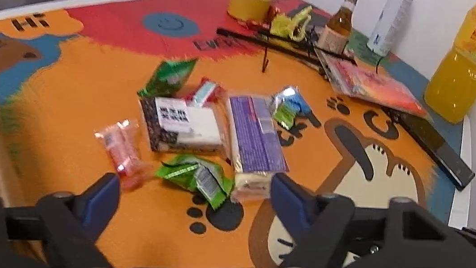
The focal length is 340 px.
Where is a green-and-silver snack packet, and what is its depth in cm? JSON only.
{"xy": [171, 75], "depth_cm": 34.4}
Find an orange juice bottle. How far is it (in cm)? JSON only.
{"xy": [458, 79], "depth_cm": 49.9}
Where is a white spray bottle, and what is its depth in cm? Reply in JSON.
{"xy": [388, 26], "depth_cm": 67.1}
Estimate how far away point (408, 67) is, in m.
0.715
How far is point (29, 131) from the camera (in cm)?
28.1
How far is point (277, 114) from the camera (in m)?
0.388
